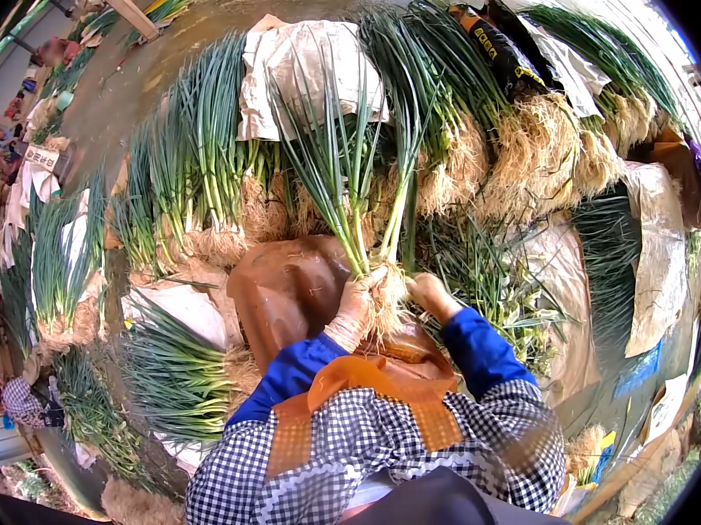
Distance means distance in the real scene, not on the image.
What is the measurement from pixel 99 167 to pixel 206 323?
155.6 cm

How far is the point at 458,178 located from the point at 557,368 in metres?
0.882

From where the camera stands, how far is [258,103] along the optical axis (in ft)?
1.746

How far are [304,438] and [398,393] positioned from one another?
0.137 m

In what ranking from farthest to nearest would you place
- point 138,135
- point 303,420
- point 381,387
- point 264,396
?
point 138,135 > point 264,396 > point 381,387 > point 303,420

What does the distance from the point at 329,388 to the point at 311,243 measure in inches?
12.06

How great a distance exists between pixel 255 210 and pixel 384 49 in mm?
582

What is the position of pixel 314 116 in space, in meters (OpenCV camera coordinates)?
(-0.075, -0.321, 0.523)

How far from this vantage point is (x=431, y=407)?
0.272m

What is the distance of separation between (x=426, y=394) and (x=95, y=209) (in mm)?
1922

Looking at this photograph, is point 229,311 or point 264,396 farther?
point 229,311

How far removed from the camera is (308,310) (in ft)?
1.780

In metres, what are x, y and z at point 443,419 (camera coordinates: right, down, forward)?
(0.104, 0.170, 0.245)

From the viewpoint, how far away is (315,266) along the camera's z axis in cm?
50.3

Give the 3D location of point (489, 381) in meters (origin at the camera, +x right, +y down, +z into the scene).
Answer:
(0.247, 0.206, 0.391)

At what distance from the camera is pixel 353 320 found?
1.420ft

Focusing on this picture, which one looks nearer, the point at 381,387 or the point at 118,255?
the point at 381,387

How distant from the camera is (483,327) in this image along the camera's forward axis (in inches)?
17.79

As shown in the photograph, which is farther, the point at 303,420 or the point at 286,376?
the point at 286,376

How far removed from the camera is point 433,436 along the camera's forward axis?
0.227 metres

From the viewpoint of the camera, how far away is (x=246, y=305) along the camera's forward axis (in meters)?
0.509

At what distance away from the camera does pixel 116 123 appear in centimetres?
118.9

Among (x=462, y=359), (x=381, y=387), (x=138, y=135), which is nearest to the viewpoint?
(x=381, y=387)
